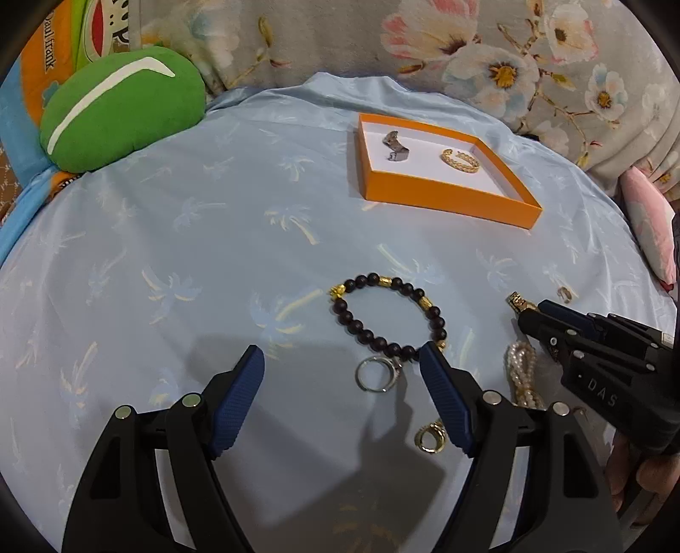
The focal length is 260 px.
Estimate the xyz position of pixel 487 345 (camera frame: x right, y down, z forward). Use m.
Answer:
(0.095, 0.044, 0.145)

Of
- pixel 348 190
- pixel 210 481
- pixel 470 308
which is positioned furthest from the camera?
pixel 348 190

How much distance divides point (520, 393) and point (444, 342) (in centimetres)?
6.1

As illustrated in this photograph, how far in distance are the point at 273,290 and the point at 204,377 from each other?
67mm

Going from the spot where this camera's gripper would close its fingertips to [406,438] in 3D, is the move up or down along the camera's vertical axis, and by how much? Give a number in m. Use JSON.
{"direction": "down", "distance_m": 0.044}

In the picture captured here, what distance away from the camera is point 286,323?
0.143 meters

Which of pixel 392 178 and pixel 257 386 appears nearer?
pixel 257 386

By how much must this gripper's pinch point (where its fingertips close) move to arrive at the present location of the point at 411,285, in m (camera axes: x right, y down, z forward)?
(0.046, -0.029, 0.033)

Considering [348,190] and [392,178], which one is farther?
[348,190]

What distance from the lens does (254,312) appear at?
0.145m

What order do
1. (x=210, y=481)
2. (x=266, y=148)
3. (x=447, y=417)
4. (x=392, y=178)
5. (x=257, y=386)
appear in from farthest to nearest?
1. (x=266, y=148)
2. (x=392, y=178)
3. (x=257, y=386)
4. (x=447, y=417)
5. (x=210, y=481)

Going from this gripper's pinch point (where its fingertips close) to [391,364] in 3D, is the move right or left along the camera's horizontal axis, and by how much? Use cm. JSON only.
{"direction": "right", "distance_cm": 2.8}

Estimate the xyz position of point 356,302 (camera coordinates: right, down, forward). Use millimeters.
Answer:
(10, 16, 158)

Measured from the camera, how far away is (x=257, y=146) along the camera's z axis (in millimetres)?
287

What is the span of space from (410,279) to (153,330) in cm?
17.0

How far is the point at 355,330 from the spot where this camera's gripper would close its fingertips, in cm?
1.4

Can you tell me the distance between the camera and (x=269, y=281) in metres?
0.161

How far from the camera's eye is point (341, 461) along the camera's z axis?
0.098 m

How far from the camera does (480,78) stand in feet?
1.179

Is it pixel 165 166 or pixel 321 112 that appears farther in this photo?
pixel 321 112

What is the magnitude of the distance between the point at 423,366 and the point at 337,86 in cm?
47.7

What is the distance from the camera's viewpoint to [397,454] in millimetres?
101

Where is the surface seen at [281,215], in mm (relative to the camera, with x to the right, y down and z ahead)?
(-47, -49, 206)

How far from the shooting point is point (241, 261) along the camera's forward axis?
0.553 feet

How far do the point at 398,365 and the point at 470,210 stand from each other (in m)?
0.184

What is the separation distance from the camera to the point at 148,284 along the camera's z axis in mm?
146

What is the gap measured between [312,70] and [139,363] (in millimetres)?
539
